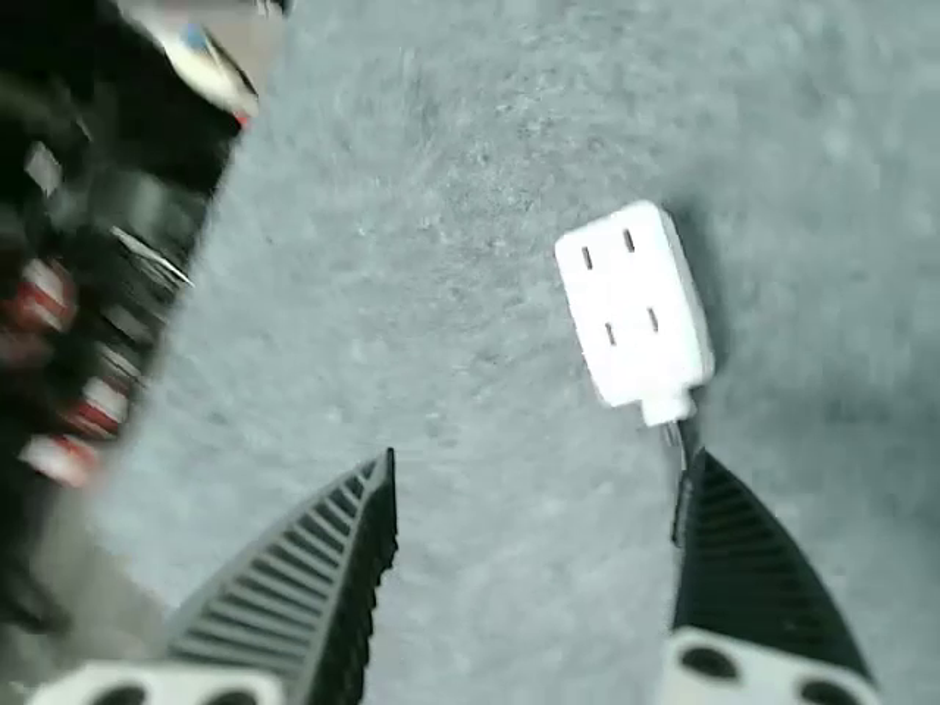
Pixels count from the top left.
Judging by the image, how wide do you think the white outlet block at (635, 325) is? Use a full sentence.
To grasp the white outlet block at (635, 325), the gripper must open about 1.3 inches.
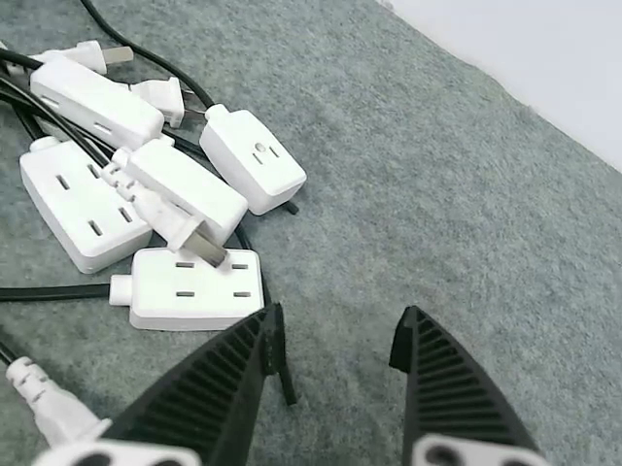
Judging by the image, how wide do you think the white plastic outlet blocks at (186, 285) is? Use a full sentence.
To grasp the white plastic outlet blocks at (186, 285), the gripper must open about 1.2 inches.
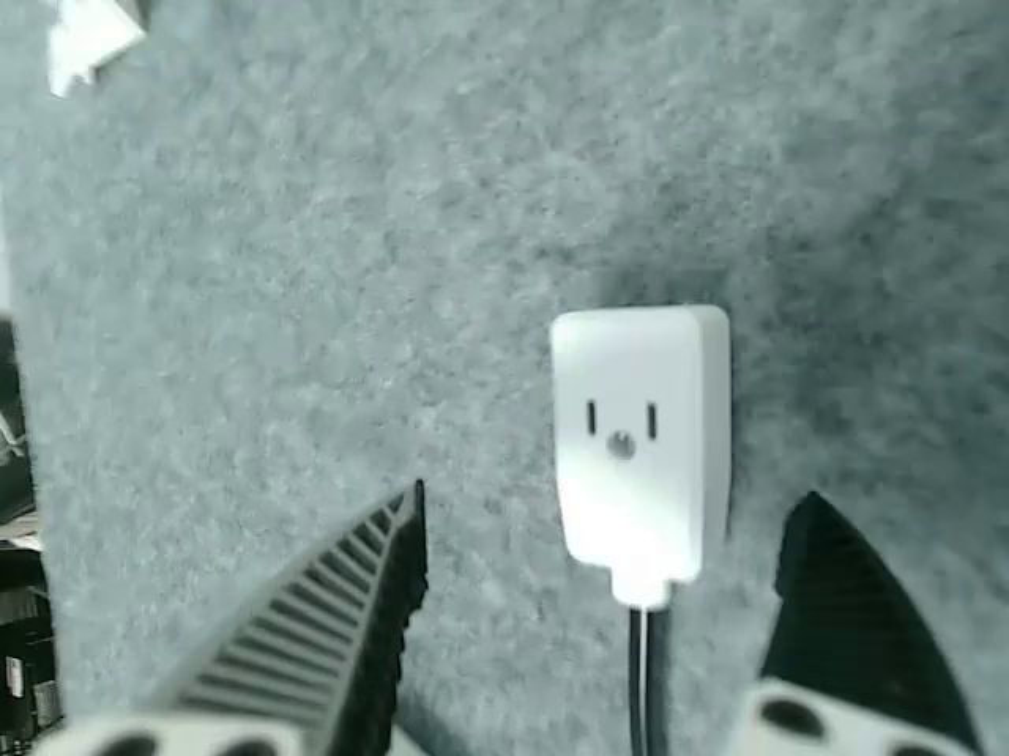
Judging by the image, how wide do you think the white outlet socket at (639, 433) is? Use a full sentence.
To grasp the white outlet socket at (639, 433), the gripper must open about 1.4 inches.
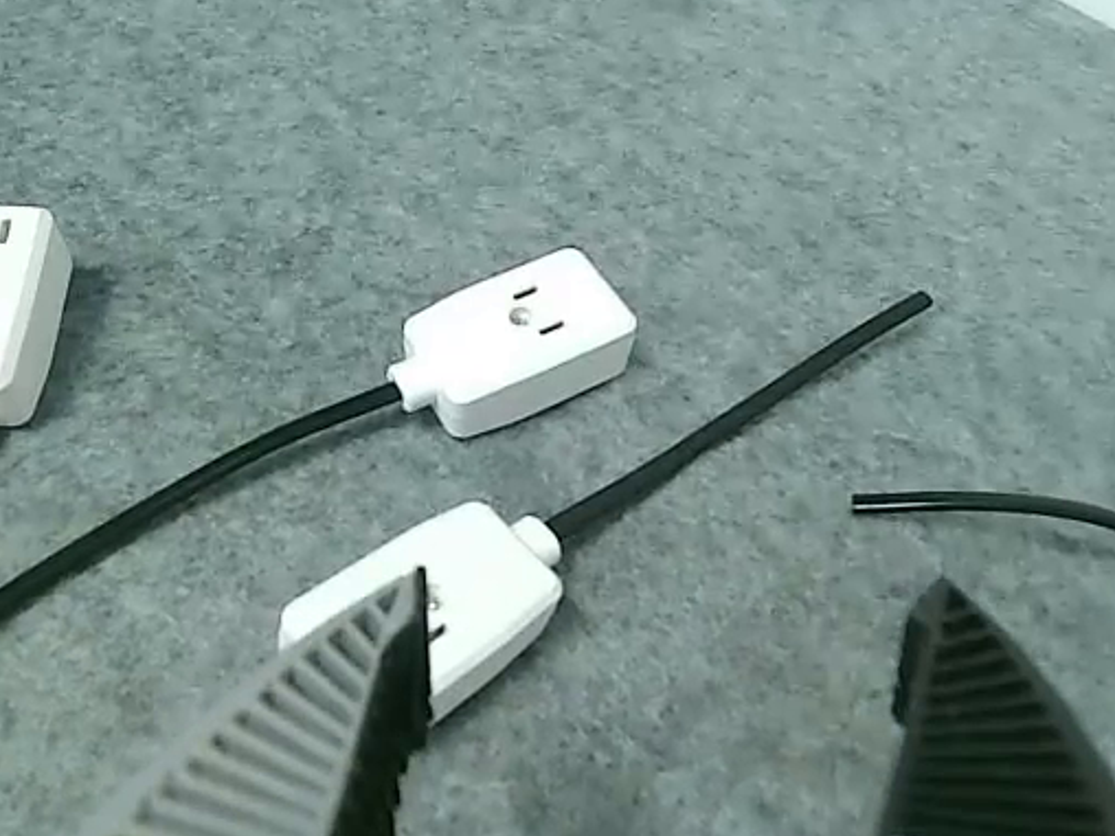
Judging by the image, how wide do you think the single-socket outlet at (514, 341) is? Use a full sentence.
To grasp the single-socket outlet at (514, 341), the gripper must open about 1.3 inches.
